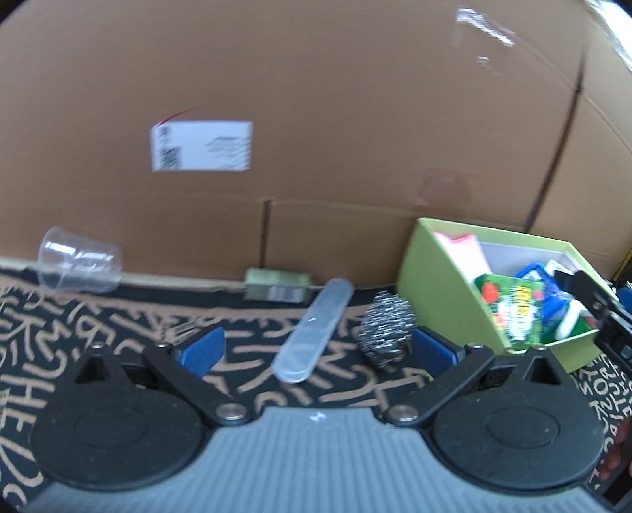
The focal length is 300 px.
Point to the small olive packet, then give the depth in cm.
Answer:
(277, 285), 26.2 cm

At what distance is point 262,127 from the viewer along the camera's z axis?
200mm

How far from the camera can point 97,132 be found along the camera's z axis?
170 millimetres

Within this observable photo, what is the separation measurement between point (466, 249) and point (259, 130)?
0.217 m

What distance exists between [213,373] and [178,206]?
0.139m

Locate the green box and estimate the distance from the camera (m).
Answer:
(446, 292), 0.218 m

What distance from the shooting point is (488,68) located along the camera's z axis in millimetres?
189

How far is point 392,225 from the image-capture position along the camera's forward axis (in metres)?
0.274

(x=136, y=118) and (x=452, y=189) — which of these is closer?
(x=136, y=118)

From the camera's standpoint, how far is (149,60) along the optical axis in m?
0.150

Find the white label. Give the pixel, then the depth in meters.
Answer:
(202, 146), 0.200 meters

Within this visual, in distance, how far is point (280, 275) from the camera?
272 mm

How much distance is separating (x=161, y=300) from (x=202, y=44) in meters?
0.214

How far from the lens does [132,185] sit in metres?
0.204

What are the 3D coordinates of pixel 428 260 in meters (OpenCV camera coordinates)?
(0.101, 0.004, 0.248)

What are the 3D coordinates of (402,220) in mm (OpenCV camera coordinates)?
(84, -34, 273)

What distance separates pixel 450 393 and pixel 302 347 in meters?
0.167

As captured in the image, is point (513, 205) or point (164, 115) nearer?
point (164, 115)

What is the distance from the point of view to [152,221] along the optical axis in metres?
0.227

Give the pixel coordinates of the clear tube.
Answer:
[312, 336]

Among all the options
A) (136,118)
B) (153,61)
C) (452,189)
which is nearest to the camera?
(153,61)
